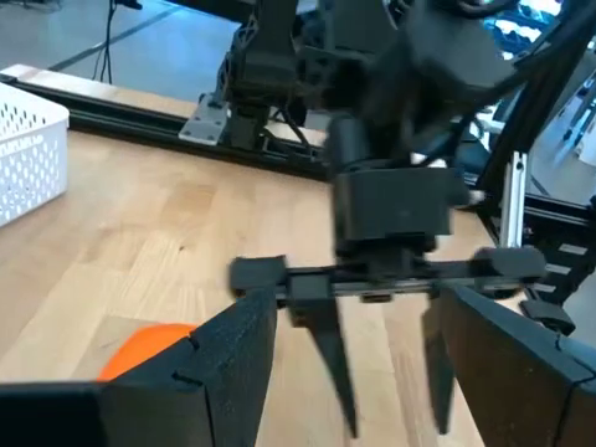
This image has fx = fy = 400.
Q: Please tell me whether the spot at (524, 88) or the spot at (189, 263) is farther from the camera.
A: spot at (524, 88)
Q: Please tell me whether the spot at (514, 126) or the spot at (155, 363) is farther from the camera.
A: spot at (514, 126)
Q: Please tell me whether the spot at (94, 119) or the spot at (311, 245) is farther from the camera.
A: spot at (94, 119)
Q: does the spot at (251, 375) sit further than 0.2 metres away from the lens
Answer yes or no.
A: No.
